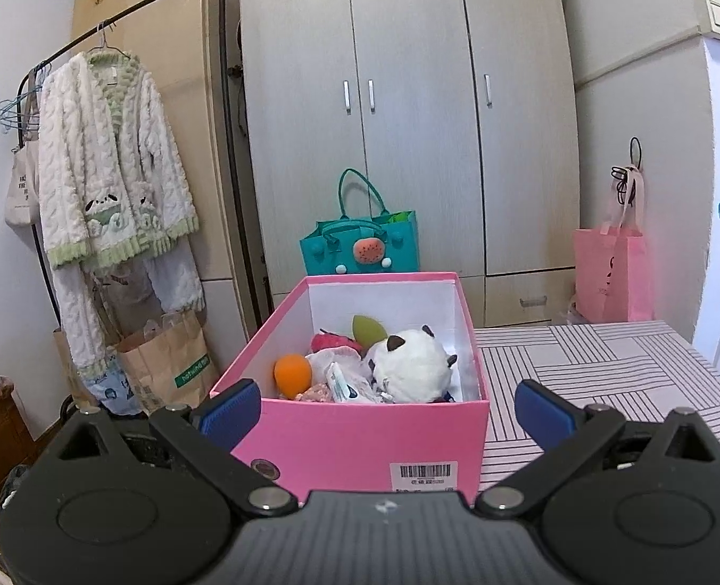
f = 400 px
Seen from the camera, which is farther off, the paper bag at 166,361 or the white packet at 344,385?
The paper bag
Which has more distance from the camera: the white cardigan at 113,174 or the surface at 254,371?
The white cardigan at 113,174
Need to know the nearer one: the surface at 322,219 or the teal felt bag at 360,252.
The teal felt bag at 360,252
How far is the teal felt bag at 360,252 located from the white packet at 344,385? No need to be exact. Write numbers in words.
Sixty-eight centimetres
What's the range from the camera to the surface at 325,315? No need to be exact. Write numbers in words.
Fifty-five centimetres
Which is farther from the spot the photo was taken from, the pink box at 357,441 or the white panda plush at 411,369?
The white panda plush
